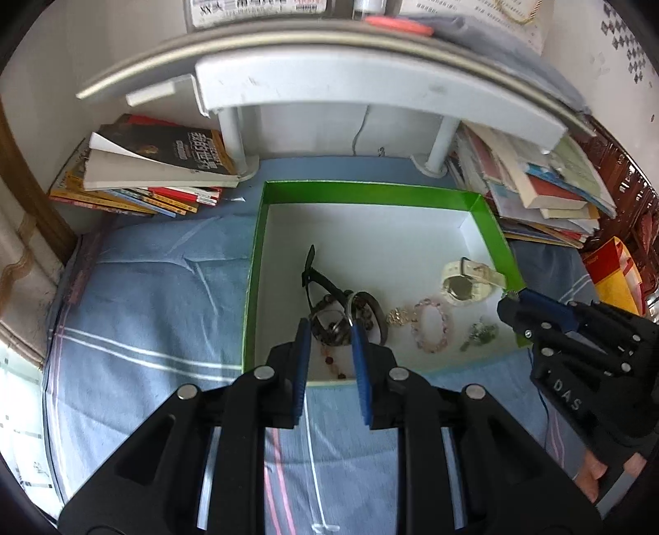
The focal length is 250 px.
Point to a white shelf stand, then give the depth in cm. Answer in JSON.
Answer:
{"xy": [371, 95], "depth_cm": 10.5}

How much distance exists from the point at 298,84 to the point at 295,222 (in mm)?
214

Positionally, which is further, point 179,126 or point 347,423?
point 179,126

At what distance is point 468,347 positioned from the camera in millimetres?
247

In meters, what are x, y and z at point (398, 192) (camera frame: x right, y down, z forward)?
(0.081, -0.082, 0.284)

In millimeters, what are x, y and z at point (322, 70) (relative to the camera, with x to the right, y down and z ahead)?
(-3, -87, 92)

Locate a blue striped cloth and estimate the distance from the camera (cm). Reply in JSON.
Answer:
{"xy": [165, 296], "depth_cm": 25.6}

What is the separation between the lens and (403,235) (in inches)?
12.86

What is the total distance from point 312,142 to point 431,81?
0.368m

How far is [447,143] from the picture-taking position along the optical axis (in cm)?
36.5

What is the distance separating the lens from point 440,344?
0.819ft

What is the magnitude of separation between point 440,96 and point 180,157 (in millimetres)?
316

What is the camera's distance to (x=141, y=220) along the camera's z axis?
0.311 metres

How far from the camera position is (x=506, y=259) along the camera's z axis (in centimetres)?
24.2

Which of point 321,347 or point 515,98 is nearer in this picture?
point 515,98

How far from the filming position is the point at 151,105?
0.285 metres

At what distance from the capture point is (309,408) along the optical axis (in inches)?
8.29

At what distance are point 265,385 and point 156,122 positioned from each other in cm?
43.9

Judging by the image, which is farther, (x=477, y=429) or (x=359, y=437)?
(x=359, y=437)
